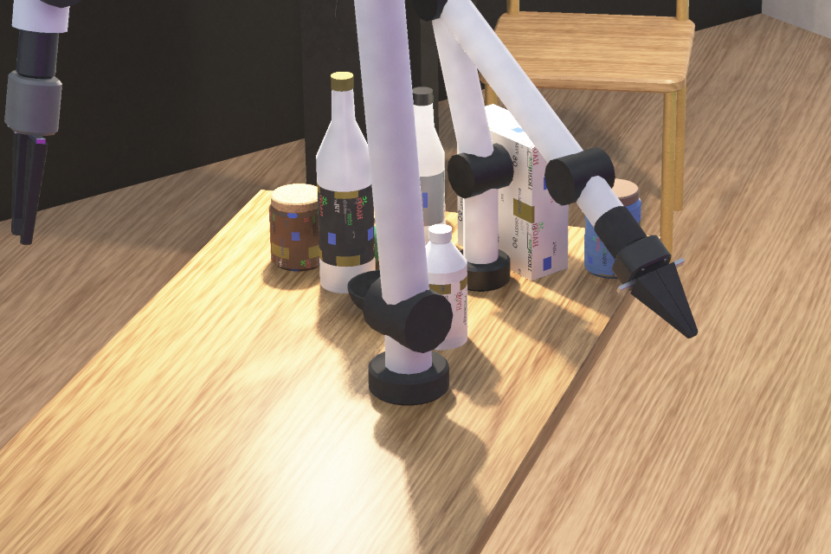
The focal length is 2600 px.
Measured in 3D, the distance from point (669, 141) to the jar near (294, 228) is 2.07 m.
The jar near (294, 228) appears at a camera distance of 3.57 m.
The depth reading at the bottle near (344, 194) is 3.47 m.
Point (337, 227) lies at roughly 3.50 m from the camera.
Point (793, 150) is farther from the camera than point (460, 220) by 2.66 m.
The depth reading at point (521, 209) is 3.54 m.
